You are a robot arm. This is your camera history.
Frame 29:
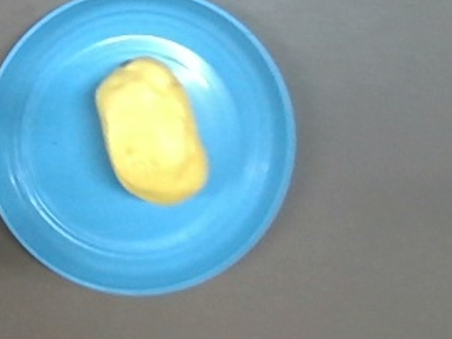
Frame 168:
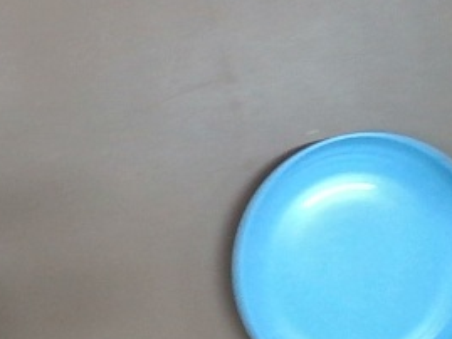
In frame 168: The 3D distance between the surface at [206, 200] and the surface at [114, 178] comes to 0.07 m.
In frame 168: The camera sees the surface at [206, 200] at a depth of 0.50 m.
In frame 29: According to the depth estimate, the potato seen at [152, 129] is 0.38 m from the camera.
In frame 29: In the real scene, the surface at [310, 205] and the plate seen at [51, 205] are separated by 0.17 m, point to point.
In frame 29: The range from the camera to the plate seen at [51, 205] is 0.42 m.
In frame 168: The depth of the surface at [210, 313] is 0.50 m.
